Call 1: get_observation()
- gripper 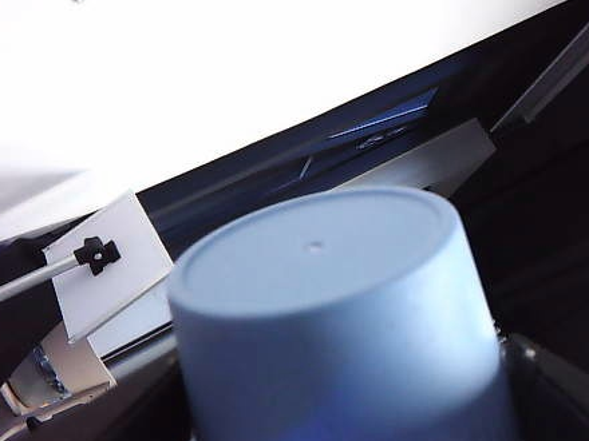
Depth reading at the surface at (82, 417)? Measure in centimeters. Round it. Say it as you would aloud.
Ten centimetres.
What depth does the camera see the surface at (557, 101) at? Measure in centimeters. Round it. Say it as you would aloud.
Three hundred thirty-two centimetres.
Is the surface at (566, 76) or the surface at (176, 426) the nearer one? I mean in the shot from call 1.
The surface at (176, 426).
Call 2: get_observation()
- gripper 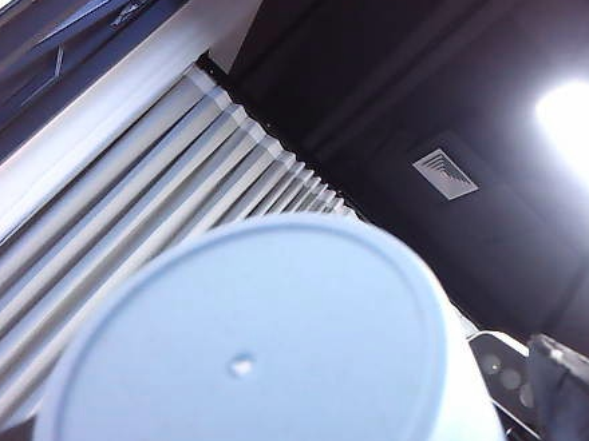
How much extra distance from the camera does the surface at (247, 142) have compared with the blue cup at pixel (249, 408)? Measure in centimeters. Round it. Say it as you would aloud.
Two hundred ninety-one centimetres.
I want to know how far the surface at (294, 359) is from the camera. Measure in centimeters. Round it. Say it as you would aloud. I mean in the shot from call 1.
Nine centimetres.
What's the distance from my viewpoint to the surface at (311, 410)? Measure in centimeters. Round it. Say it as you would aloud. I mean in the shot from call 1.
Ten centimetres.
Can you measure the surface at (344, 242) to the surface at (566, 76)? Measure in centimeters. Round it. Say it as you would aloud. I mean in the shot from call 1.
Three hundred forty-four centimetres.
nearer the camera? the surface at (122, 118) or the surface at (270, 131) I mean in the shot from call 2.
The surface at (122, 118).
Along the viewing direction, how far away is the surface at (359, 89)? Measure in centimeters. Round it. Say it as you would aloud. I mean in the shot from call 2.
Three hundred one centimetres.
